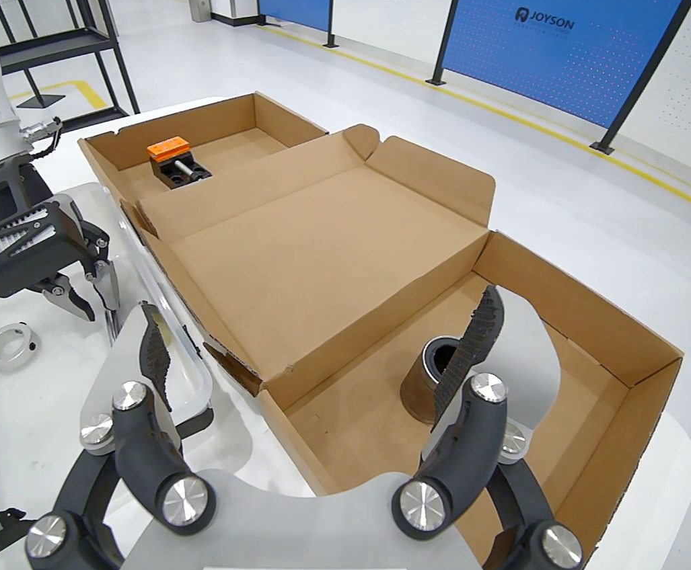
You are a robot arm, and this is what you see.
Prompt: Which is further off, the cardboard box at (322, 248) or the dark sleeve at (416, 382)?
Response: the cardboard box

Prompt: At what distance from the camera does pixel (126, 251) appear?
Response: ~38.8 centimeters

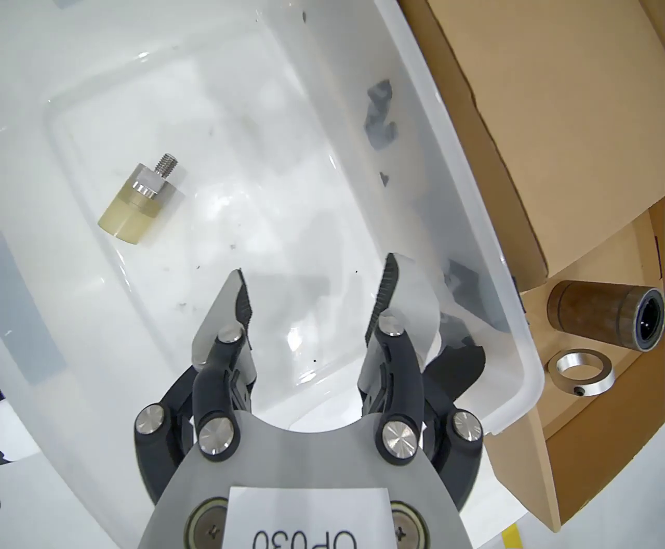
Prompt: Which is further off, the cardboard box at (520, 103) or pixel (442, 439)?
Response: the cardboard box at (520, 103)

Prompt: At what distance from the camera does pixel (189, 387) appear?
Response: ~8.0 centimeters

